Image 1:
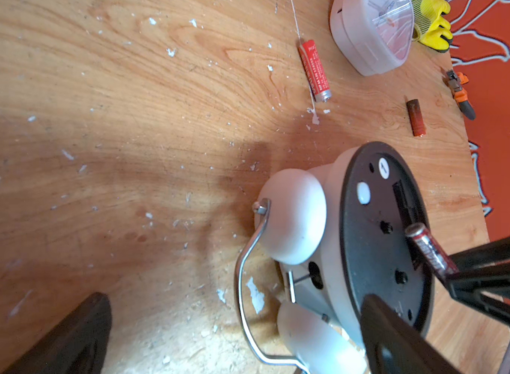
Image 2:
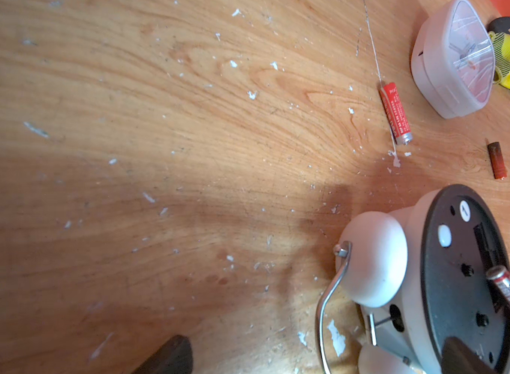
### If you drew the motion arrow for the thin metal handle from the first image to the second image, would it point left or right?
right

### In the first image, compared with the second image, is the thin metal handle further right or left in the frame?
left

